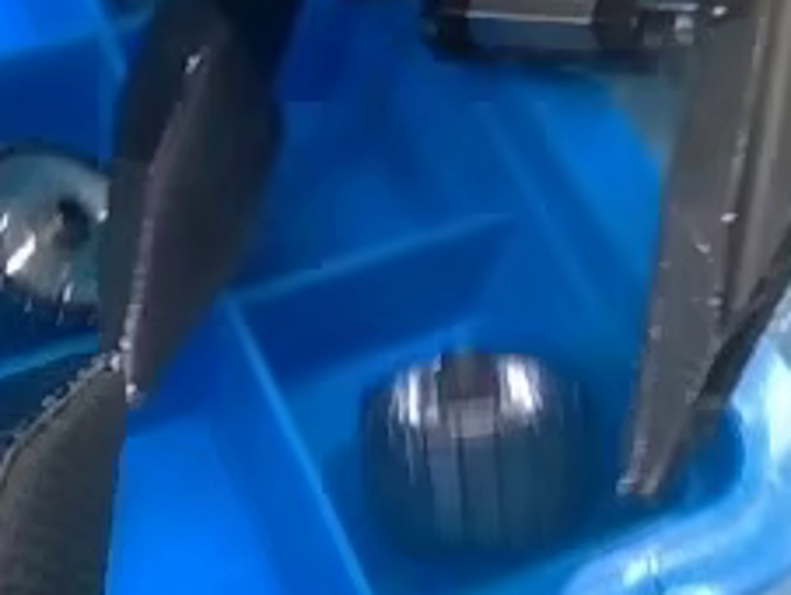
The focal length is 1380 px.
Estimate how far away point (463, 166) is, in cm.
22.6
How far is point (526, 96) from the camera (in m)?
0.208
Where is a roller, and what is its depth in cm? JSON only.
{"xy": [449, 442], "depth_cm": 20.3}
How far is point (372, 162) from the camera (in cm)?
24.6
